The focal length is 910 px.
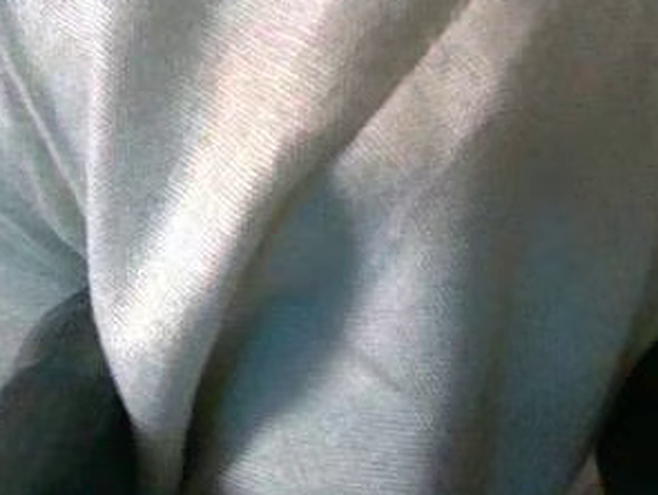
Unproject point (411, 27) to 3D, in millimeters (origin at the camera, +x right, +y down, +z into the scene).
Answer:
(6, -15, 63)

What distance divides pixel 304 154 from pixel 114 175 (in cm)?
1.5

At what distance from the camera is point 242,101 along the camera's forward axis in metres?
0.064

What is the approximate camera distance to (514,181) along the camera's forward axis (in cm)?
6.4

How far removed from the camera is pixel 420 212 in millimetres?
63

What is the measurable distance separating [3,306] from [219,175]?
4.4 centimetres

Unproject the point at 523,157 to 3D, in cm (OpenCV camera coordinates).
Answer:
(1.3, -0.6, 6.4)

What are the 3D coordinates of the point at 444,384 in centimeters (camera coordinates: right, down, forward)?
(0.9, 1.0, 6.8)

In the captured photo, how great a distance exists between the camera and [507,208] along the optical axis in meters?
0.064

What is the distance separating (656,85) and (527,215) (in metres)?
0.014

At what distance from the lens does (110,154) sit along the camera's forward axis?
0.219 ft

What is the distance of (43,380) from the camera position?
73 mm

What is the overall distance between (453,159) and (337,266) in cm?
1.2

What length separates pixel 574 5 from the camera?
0.064 meters

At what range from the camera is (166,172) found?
67mm

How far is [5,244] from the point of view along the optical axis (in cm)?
9.2
